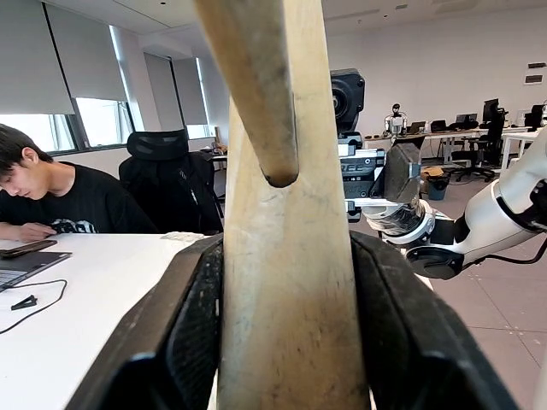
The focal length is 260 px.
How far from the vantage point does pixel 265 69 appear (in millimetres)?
49

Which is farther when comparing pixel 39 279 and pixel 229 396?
pixel 39 279

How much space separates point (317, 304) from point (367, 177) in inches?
5.70

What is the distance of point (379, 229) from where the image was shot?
0.342 m

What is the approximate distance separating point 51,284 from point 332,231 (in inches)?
31.16

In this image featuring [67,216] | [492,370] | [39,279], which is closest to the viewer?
[492,370]

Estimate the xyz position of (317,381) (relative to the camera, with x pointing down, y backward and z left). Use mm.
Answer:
(40, -65, -9)

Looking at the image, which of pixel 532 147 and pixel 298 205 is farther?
pixel 532 147

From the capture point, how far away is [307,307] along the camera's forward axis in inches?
2.71

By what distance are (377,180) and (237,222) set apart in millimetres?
144

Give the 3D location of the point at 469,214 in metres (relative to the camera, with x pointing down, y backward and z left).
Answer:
(-0.009, -0.324, -0.235)

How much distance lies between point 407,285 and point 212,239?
0.193 feet

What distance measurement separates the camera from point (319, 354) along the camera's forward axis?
6.6cm

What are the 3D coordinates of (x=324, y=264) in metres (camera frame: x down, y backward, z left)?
(0.012, -0.072, -0.012)

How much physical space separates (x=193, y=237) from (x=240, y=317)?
2.687 feet

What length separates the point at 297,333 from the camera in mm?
68

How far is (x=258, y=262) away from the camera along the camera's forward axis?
0.240ft

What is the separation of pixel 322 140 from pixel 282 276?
44mm

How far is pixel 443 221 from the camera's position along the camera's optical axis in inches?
13.26

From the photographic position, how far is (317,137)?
8.2 centimetres

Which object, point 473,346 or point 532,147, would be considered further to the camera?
point 532,147

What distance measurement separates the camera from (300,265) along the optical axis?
0.235 feet

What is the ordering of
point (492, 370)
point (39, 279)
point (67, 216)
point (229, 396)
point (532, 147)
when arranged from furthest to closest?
point (67, 216) → point (39, 279) → point (532, 147) → point (229, 396) → point (492, 370)
